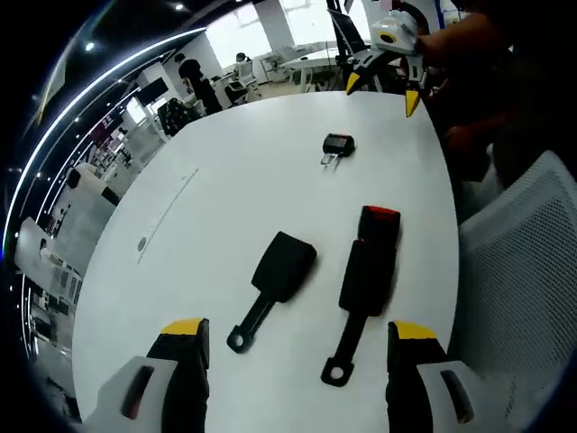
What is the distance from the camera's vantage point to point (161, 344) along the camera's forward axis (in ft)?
0.205

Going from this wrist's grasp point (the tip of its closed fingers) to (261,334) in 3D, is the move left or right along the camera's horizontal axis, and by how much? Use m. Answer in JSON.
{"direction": "left", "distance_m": 0.045}

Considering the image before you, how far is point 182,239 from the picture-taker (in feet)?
1.036

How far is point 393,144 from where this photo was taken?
30.7cm

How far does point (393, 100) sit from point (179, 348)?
0.655 m

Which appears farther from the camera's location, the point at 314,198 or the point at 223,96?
the point at 223,96

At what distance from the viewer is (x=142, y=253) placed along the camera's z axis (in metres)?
0.336

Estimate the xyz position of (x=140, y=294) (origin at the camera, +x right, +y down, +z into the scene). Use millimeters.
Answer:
(-323, 132, 277)

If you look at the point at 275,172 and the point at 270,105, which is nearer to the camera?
the point at 275,172

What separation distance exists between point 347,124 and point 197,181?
37.4 cm

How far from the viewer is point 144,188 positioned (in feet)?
1.718

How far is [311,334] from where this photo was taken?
0.187 metres

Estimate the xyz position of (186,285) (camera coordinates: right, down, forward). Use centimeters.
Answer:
(-17.8, 8.8, 26.0)

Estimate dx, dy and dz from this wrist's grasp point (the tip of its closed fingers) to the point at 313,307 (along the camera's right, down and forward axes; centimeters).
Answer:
(1.4, 2.8, 8.7)

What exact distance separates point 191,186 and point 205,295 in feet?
0.938

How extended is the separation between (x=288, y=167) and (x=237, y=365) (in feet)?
1.067

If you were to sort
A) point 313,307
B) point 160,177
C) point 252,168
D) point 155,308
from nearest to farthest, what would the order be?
point 313,307 < point 155,308 < point 252,168 < point 160,177

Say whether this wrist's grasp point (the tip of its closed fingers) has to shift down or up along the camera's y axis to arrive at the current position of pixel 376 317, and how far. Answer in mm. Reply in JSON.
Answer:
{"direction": "down", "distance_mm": 35}

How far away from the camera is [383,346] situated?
0.160 m

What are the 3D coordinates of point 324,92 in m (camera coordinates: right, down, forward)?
(0.091, -0.474, 0.531)

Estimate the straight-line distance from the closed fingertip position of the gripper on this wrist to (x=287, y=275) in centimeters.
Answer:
9.4

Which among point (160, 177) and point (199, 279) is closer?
point (199, 279)

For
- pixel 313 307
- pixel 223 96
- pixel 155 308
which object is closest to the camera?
pixel 313 307

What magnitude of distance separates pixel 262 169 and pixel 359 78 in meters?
0.262

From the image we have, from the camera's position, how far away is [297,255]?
0.214m

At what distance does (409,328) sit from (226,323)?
8.37 inches

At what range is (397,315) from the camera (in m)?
0.173
